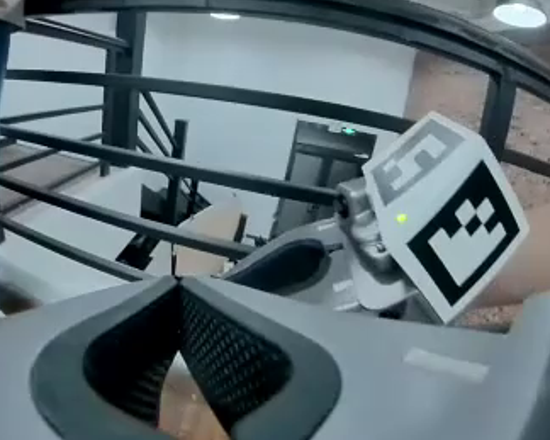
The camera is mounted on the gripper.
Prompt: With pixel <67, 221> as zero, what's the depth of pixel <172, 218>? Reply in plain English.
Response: 8.0 ft farther.

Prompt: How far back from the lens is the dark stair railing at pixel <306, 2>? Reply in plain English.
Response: Its depth is about 1.2 ft.

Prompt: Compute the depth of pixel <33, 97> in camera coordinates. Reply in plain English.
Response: Roughly 4.8 ft.

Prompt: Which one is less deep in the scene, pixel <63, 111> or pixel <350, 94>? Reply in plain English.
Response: Pixel <63, 111> is closer to the camera.

